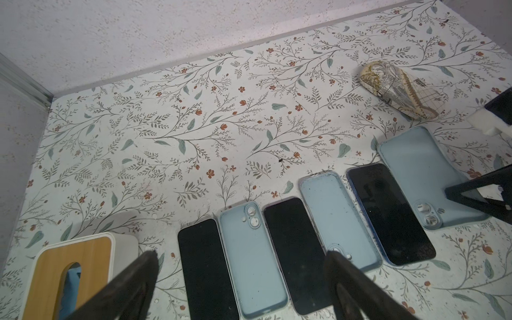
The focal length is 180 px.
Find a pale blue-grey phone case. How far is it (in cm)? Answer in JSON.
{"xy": [258, 283], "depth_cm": 27.0}
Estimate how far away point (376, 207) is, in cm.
29.7
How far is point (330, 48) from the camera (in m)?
0.462
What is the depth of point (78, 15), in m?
0.397
